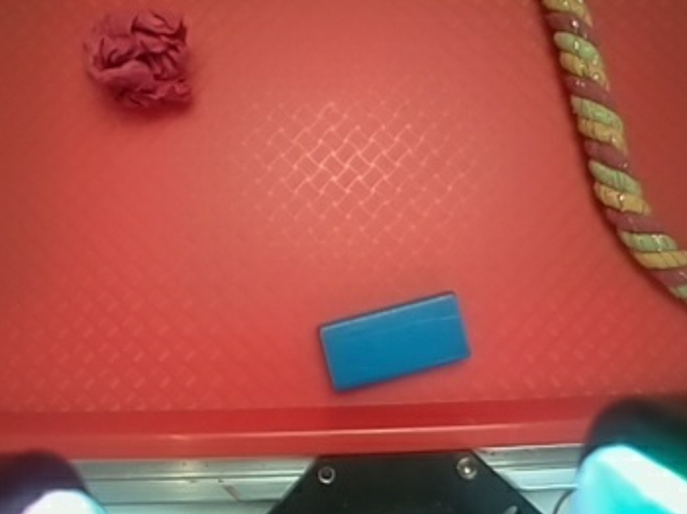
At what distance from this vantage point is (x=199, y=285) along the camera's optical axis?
0.986 ft

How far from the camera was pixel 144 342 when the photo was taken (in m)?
0.30

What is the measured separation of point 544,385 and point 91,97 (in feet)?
0.84

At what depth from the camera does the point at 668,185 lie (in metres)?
0.31

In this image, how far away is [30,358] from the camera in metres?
0.29

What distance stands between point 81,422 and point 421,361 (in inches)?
6.15

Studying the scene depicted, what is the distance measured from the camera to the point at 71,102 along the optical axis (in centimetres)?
30.7

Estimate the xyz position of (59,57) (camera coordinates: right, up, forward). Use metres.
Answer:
(-0.137, 0.096, 0.309)

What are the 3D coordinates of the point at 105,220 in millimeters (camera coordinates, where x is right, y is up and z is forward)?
(-111, 17, 302)

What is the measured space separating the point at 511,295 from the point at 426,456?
0.08 m

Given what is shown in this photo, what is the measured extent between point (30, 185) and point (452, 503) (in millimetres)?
240

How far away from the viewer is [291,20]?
0.31 m

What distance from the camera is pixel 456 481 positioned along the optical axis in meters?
0.28

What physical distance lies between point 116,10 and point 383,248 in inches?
6.83

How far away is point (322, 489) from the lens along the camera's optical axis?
0.916 ft

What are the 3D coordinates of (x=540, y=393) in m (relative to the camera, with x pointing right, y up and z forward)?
(0.093, -0.064, 0.302)

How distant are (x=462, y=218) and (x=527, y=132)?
0.05m

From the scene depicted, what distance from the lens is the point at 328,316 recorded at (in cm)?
30.1
